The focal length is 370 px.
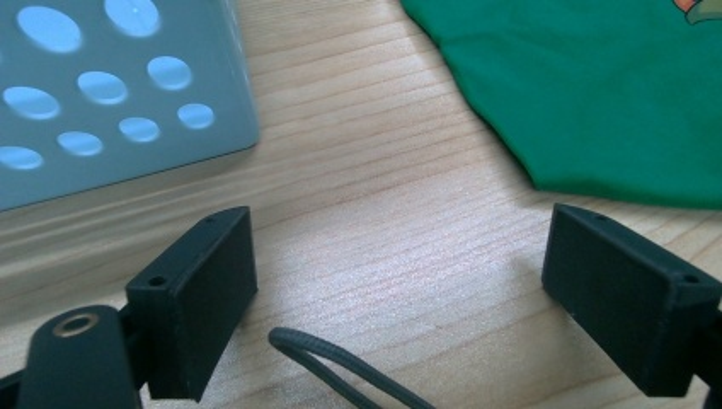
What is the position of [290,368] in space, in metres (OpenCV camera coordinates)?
(-0.017, 0.041, 0.092)

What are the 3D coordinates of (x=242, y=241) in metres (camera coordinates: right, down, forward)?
(-0.026, 0.008, 0.081)

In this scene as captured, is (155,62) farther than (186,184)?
No

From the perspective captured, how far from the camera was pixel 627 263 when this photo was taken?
0.216ft

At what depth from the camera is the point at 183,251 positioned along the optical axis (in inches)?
2.65

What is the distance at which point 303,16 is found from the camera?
155mm

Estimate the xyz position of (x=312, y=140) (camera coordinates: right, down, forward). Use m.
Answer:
(-0.016, -0.021, 0.125)

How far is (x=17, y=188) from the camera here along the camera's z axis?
0.105 metres

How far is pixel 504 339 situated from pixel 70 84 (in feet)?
0.393

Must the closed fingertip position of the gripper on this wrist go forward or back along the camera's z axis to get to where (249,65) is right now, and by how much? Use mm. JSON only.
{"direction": "forward", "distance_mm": 29}

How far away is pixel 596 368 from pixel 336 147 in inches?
3.77

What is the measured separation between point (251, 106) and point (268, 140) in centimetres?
1.8

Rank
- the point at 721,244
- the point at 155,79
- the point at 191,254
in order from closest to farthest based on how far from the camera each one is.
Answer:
the point at 191,254 < the point at 155,79 < the point at 721,244

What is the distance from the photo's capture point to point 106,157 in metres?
0.104

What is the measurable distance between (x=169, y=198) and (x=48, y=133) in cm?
3.4

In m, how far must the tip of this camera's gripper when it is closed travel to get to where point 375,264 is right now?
0.015

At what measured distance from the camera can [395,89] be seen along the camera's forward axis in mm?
136

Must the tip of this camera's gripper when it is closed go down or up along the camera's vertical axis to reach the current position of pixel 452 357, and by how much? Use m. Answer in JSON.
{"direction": "down", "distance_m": 0.032}

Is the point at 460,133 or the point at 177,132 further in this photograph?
the point at 460,133

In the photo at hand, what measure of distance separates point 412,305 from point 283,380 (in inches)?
1.49

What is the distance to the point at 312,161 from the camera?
121mm

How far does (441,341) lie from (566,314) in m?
0.035

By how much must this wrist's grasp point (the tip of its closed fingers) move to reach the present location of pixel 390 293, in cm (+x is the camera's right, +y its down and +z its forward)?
(-0.2, 1.8, -1.2)

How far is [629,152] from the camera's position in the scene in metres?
0.120

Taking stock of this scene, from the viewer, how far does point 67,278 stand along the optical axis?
0.336 ft

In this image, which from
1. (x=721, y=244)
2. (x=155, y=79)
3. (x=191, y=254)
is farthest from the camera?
(x=721, y=244)

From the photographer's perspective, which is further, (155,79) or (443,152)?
(443,152)
